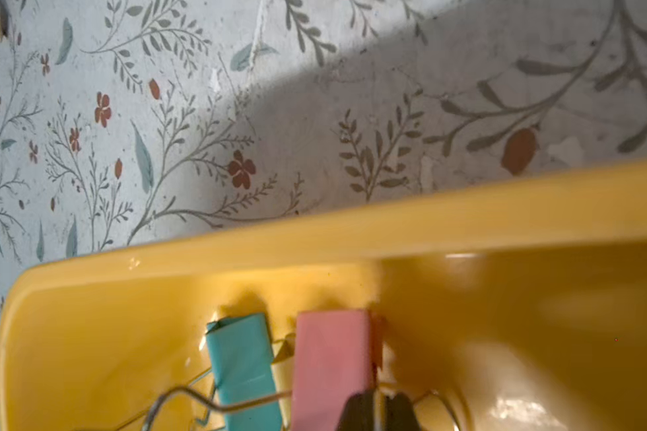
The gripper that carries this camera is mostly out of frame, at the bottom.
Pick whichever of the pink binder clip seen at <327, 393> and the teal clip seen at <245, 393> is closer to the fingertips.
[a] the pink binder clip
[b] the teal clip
[a] the pink binder clip
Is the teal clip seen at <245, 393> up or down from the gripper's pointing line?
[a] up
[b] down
[b] down
